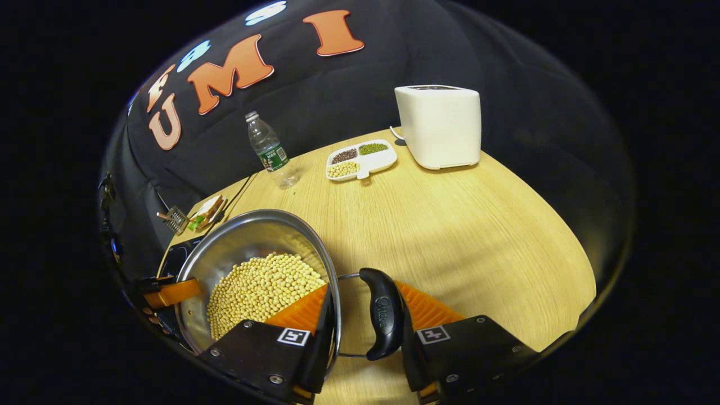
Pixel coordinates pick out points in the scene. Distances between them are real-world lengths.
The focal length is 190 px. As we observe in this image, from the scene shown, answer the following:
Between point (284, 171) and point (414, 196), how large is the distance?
295 millimetres

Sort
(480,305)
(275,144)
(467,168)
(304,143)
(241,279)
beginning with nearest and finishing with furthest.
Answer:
(480,305) → (241,279) → (467,168) → (275,144) → (304,143)

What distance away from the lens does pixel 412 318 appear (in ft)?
0.27

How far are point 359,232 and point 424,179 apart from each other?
0.494ft

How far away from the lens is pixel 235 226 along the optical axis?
19.4cm

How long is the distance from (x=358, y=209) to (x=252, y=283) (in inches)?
7.78

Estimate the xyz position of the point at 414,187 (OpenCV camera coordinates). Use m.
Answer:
(0.086, -0.037, 0.280)

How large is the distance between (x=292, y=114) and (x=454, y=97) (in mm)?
496

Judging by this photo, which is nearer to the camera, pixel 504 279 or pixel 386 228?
pixel 504 279

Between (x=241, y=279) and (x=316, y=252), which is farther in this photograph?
(x=241, y=279)

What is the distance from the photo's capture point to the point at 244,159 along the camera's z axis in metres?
0.56

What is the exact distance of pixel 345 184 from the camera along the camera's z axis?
34.3 cm

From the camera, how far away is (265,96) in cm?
41.4

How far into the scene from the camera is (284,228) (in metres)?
0.18

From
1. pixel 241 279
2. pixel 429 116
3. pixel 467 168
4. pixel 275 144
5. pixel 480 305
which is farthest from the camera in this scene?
pixel 275 144

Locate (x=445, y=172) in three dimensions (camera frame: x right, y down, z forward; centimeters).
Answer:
(14.8, -6.9, 28.8)

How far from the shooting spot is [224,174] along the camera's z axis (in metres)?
0.58

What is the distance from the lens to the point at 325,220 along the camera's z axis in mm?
280

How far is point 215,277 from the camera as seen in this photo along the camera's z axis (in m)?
0.18

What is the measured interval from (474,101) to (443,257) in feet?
0.85

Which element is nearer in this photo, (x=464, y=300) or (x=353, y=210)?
(x=464, y=300)

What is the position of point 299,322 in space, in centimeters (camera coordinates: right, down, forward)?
(-3.5, 7.4, 7.9)

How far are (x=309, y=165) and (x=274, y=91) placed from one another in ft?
1.05
